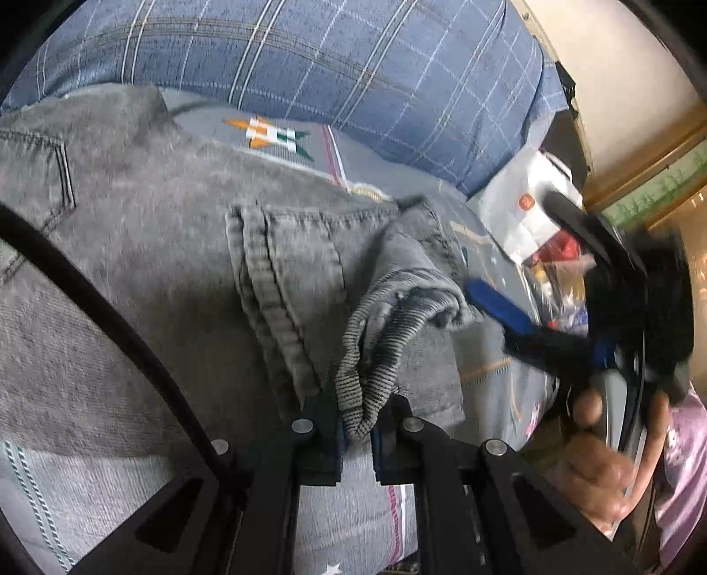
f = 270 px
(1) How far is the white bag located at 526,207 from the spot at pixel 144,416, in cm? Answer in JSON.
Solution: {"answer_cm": 59.5}
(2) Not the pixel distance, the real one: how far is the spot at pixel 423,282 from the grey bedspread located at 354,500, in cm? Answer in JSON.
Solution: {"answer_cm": 14.1}
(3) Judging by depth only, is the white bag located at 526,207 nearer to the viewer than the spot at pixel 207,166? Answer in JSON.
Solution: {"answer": false}
